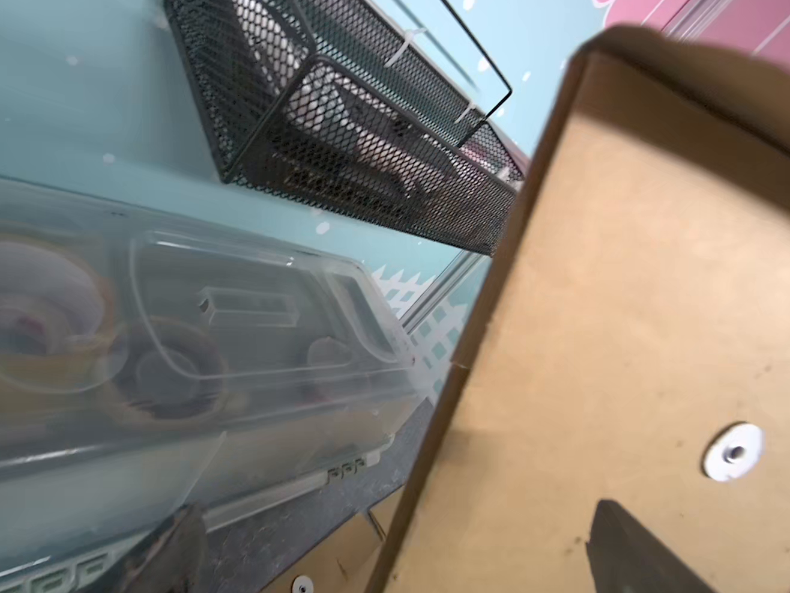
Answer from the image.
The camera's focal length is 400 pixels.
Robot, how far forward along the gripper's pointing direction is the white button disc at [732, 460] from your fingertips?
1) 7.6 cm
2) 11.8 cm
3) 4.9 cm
3
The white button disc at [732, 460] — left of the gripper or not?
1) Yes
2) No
2
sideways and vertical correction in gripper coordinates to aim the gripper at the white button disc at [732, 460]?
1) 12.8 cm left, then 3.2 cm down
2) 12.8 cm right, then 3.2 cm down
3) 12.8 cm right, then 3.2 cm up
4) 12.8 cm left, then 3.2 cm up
2
